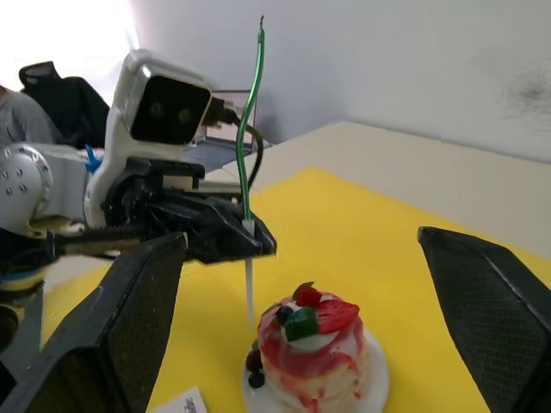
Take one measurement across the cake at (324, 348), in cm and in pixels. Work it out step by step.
True size ≈ 8.0 cm
Edge pixels: (258, 348), (367, 348)
Size in pixels = 367 - 258 = 109 px
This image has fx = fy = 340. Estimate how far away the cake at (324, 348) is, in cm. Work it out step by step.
Distance = focal length · true size / size in pixels = 340 · 8.0 / 109 = 25.0 cm
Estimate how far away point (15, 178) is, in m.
0.232
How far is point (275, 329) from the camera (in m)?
0.251
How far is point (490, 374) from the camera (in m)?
0.070
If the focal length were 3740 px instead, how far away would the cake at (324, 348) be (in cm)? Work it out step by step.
Distance = focal length · true size / size in pixels = 3740 · 8.0 / 109 = 274.5 cm
